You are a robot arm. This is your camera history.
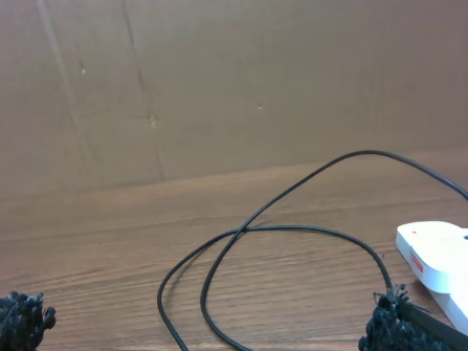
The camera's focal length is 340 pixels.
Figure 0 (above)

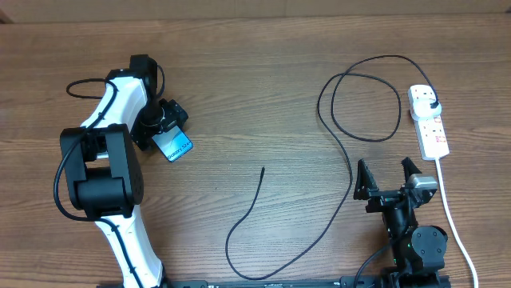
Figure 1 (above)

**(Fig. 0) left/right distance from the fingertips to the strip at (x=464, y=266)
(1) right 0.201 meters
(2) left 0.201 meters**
(1)

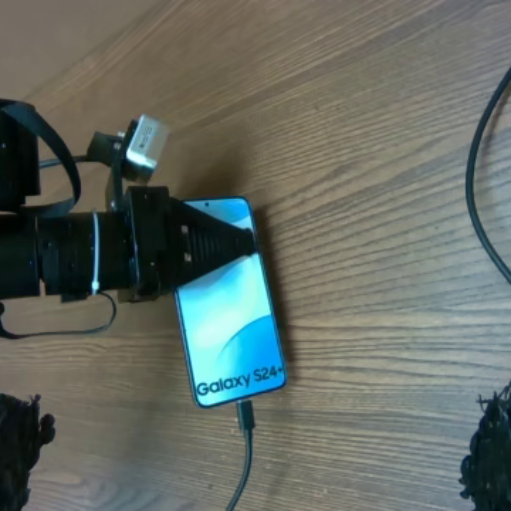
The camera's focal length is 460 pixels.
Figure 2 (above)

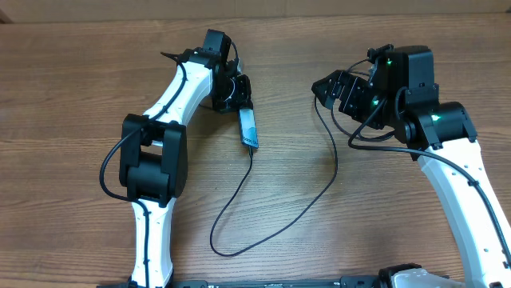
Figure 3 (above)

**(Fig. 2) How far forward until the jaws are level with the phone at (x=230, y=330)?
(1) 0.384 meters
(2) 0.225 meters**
(2)

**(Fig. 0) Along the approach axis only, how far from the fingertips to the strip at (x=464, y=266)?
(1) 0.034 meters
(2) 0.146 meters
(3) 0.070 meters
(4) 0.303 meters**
(2)

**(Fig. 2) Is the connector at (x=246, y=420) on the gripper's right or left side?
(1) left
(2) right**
(1)

